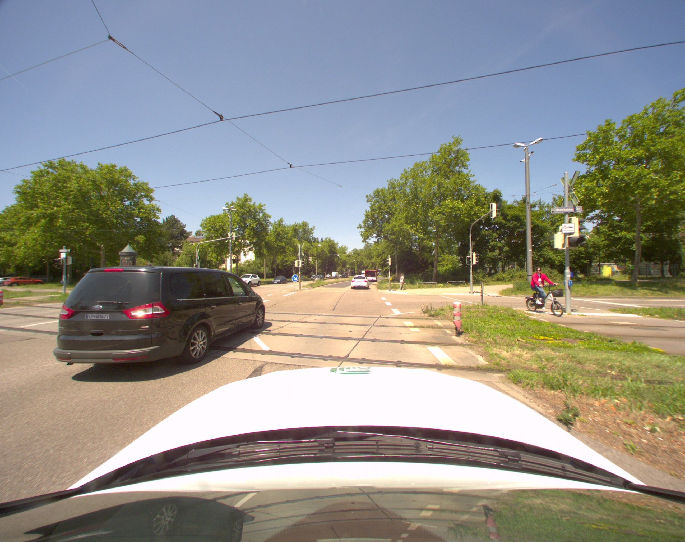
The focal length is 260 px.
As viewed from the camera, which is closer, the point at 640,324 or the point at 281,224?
the point at 640,324

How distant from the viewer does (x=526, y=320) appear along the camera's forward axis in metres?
8.21

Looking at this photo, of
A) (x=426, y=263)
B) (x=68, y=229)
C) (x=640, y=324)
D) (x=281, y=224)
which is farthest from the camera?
(x=281, y=224)

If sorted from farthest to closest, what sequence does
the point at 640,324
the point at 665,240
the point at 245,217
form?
the point at 245,217, the point at 665,240, the point at 640,324

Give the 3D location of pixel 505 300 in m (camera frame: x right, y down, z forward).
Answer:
(9.11, 1.76, 14.72)

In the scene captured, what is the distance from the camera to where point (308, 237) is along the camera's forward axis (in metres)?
69.8

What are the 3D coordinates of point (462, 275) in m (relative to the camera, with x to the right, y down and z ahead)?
(13.93, 0.76, 30.86)

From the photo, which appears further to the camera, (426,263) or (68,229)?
(426,263)

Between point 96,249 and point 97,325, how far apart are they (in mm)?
45059

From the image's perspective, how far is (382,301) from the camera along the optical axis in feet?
48.2

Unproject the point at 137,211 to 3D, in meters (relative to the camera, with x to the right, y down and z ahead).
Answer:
(-27.50, -7.50, 33.59)

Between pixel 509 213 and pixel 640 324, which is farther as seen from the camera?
pixel 509 213

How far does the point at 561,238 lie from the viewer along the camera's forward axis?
28543 millimetres

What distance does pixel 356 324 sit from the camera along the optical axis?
25.5ft

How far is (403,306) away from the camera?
1191 cm

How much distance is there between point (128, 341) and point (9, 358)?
362 centimetres

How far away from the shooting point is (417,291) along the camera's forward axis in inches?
855

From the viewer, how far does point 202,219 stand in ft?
128

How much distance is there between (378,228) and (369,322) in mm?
27603

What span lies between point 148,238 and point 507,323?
44.3 metres

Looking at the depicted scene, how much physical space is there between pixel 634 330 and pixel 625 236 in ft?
93.5

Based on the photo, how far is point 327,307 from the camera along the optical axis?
11759mm

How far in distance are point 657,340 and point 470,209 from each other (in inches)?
755
